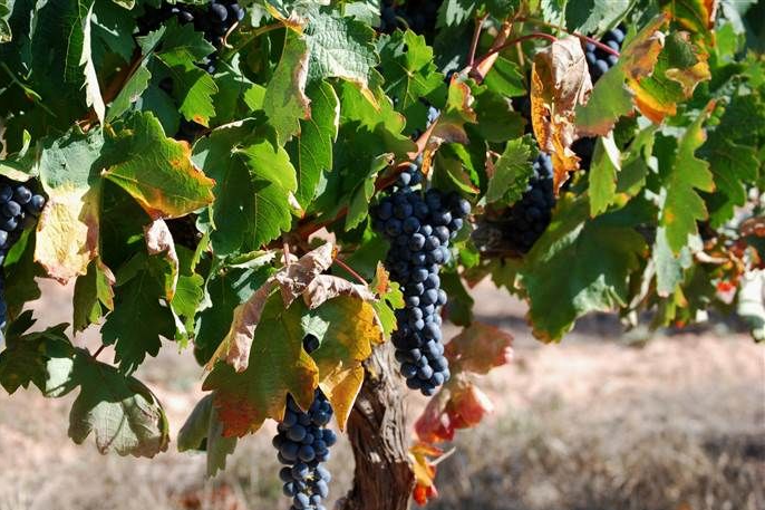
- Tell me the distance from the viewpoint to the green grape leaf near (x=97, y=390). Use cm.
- 122.4 cm
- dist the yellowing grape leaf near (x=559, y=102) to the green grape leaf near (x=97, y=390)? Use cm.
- 38.4 cm
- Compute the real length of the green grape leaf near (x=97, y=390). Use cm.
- 13.6 cm
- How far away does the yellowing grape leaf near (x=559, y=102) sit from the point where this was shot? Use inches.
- 46.7 in
